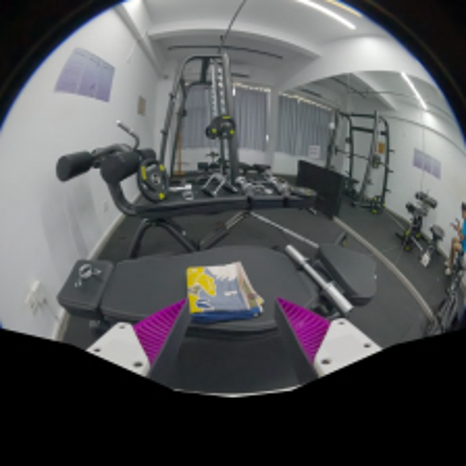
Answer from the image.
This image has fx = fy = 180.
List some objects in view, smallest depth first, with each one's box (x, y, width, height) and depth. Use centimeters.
1. folded yellow blue towel: [187, 262, 77, 60], 46.6 cm
2. black weight bench: [58, 245, 319, 94], 47.3 cm
3. silver metal bar: [285, 245, 69, 69], 54.4 cm
4. gray curtain: [181, 85, 37, 65], 399.9 cm
5. gray curtain: [233, 87, 35, 65], 404.2 cm
6. gray curtain: [277, 96, 54, 62], 444.7 cm

